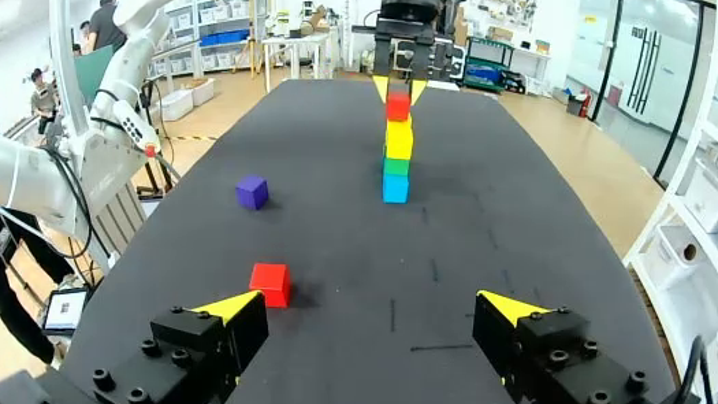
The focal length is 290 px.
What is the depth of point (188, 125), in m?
2.29
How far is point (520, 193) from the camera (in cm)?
42.7
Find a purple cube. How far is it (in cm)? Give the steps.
Location: (252, 191)
Edges: (252, 175), (252, 210)
Apparent span = 210 - 175 = 35 px
Real span ~ 4.4 cm
Depth = focal length * real span / apparent span = 290 * 4.4 / 35 = 36.5 cm
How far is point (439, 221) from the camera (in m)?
0.36
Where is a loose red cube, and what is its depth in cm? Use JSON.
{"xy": [268, 281], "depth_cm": 23.2}
